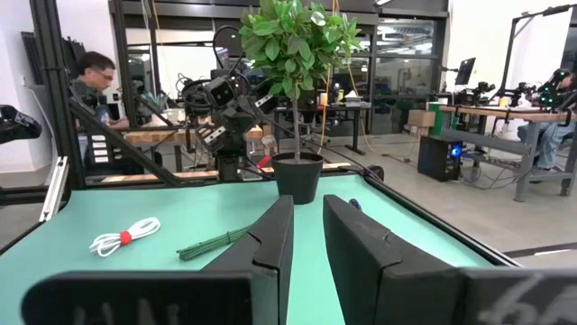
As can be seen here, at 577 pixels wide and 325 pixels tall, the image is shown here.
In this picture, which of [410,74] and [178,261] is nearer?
[178,261]

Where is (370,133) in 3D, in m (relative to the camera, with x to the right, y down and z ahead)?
(1.527, -0.491, 5.333)

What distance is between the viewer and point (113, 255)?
17.57 inches

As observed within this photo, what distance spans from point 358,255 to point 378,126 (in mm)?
5517

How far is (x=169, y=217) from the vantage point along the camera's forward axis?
1.889ft

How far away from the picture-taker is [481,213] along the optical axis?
2.50 meters

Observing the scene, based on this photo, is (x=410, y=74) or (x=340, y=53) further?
(x=410, y=74)

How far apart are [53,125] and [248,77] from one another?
440 millimetres

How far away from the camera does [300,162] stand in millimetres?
659

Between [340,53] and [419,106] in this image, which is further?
[419,106]

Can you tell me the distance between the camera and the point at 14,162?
335.7cm

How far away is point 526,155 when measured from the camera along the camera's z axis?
2.77 meters

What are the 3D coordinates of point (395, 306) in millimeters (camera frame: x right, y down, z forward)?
(19, 26, 52)

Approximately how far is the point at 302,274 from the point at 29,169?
4.31 meters

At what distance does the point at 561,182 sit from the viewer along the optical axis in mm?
2940

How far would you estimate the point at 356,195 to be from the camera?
2.231 feet

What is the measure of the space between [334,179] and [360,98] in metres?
4.21
